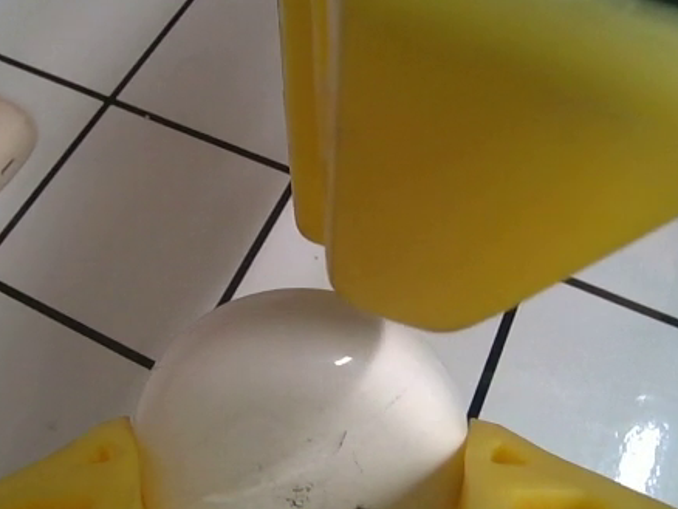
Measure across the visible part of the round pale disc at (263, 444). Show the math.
Real span ≈ 4.4 cm
Edges: (146, 468), (464, 405)
Span in pixels = √((464 - 146)² + (468 - 405)²) = 324 px
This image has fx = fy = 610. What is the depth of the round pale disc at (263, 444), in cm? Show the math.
Distance from the camera = focal length · real span / span in pixels = 610 · 4.4 / 324 = 8.3 cm
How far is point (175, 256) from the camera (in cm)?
25.0
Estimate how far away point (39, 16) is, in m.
0.320
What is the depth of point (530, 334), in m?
0.226
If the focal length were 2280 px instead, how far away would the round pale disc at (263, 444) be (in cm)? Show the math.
Distance from the camera = focal length · real span / span in pixels = 2280 · 4.4 / 324 = 31.0 cm
